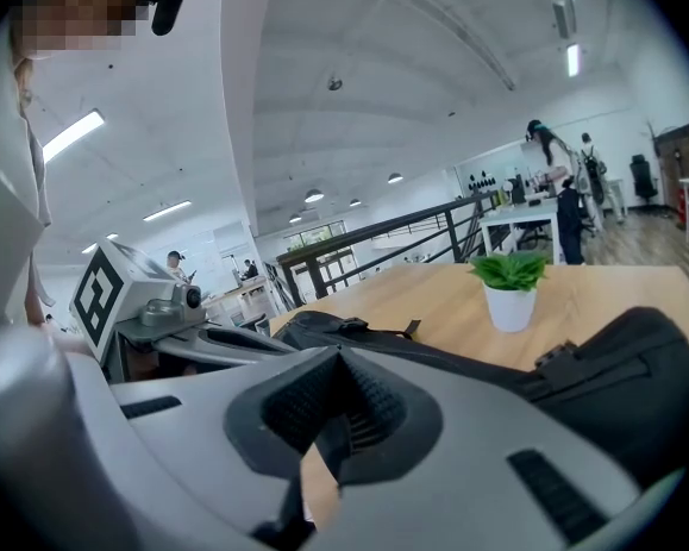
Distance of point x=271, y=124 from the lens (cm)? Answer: Depth: 267.5 centimetres.
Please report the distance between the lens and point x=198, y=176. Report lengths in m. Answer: That's 3.100 metres.
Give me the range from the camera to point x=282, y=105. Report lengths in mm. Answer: It's 2292 millimetres away.
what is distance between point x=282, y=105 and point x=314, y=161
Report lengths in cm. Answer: Looks like 221.5 centimetres.
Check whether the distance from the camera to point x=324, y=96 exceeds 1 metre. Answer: yes
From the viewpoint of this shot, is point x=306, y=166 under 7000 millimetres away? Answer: yes
